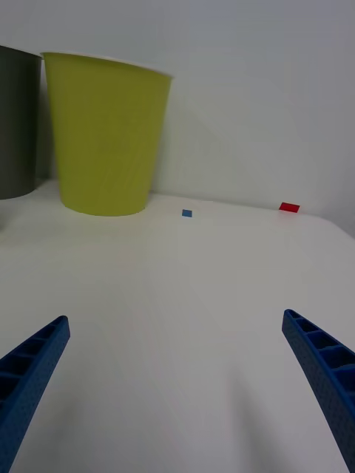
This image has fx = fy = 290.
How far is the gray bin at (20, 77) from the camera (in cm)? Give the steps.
Real size ≈ 22.5 cm
Edges: (20, 51), (20, 195)
Size in pixels = 195 - 51 = 144 px
Distance = focal length · real size / size in pixels = 290 · 22.5 / 144 = 45.3 cm
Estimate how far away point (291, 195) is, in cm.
66.1
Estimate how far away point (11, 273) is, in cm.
31.0
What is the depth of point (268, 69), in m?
0.541
